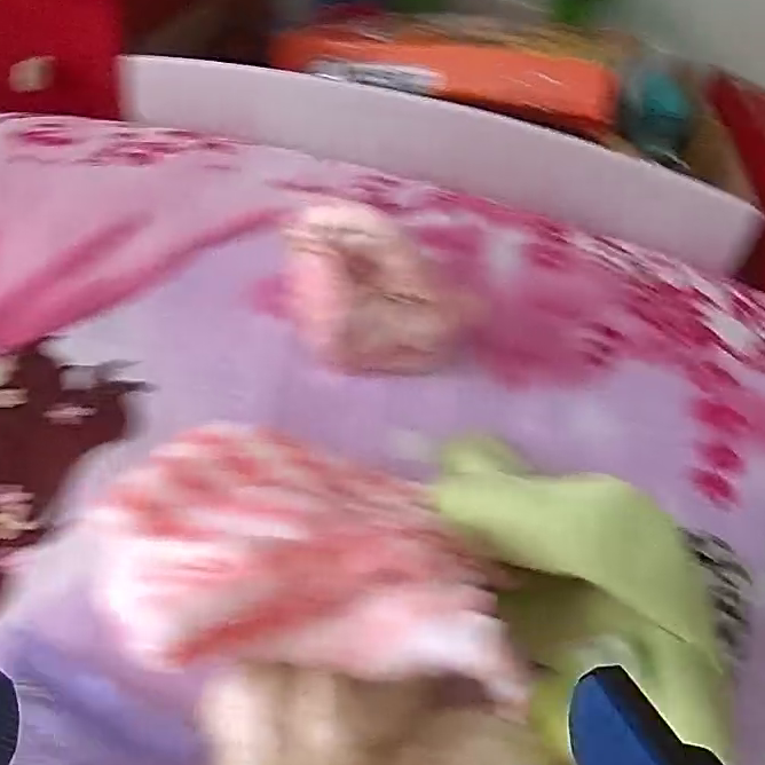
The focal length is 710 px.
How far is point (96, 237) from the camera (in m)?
0.320
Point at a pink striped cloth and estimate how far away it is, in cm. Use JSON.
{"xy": [293, 561], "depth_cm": 16.6}
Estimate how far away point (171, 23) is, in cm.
43.0
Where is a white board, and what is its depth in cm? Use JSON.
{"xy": [428, 131], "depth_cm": 37.2}
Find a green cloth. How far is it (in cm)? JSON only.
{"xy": [591, 537], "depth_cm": 18.1}
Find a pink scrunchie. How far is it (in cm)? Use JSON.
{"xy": [373, 285], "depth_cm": 25.8}
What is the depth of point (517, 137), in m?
0.360
